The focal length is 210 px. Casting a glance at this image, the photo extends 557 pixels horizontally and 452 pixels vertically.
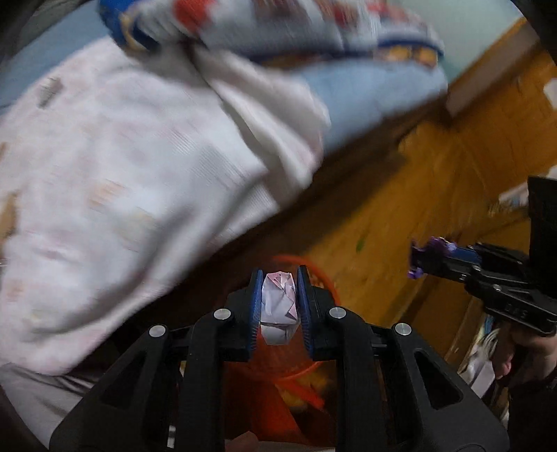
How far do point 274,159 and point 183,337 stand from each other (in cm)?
12.4

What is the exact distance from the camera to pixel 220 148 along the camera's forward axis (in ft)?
0.45

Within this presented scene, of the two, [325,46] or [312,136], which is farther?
[325,46]

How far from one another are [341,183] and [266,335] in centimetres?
78.1

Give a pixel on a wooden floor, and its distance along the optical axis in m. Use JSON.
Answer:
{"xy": [434, 194], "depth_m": 0.985}

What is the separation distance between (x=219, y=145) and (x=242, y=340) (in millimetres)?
122

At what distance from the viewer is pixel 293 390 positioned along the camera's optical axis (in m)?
0.43

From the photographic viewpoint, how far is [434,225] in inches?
35.87

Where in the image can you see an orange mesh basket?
[323, 282]

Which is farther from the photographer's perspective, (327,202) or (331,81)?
(327,202)

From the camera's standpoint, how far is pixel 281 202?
6.50 inches

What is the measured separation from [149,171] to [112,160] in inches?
1.60

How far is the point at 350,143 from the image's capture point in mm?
224

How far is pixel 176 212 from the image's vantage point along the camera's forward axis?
5.04 inches

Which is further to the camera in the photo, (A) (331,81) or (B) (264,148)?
(A) (331,81)

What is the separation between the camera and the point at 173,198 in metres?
0.13

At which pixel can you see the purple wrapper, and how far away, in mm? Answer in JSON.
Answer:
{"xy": [432, 250], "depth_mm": 151}

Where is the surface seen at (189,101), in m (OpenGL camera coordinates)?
(-0.081, 0.112, -0.162)

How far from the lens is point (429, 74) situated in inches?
14.05

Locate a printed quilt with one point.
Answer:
(278, 24)

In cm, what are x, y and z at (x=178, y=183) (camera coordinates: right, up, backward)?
(-6.7, 2.7, -13.0)

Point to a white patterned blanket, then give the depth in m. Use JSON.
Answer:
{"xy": [122, 173], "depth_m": 0.121}
